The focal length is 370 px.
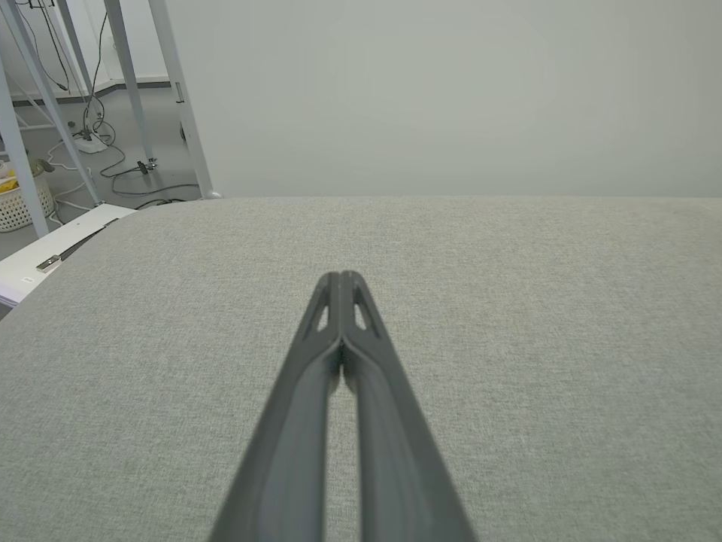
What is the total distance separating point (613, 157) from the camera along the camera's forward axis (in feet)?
2.12

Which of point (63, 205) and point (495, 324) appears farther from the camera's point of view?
point (63, 205)

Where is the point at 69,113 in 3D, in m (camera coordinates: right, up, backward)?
(-1.760, 0.956, -1.993)

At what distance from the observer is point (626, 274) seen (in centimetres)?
33.0

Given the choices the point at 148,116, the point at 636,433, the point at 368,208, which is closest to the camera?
the point at 636,433

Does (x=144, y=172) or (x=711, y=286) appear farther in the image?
(x=144, y=172)

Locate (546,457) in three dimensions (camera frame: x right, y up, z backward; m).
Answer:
(0.103, -0.104, -0.215)

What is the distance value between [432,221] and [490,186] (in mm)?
343

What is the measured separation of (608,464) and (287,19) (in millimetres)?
640

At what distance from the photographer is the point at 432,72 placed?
0.58 metres

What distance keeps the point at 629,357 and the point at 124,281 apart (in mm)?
420

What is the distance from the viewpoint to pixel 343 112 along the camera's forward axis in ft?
2.05

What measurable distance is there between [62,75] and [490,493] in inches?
112.63

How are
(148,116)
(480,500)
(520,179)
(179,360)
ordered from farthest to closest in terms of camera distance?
(148,116), (520,179), (179,360), (480,500)

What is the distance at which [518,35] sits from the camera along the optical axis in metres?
0.54

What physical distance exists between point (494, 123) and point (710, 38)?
12.02 inches

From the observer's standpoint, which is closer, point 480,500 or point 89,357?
point 480,500

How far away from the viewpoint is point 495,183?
2.258 ft

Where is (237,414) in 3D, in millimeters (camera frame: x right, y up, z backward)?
(-79, -92, -231)

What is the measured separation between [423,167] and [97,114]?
222.8cm

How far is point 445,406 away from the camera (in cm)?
23.6

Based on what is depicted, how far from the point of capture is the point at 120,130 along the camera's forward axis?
1.89 m

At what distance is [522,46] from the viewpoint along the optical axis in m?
0.55
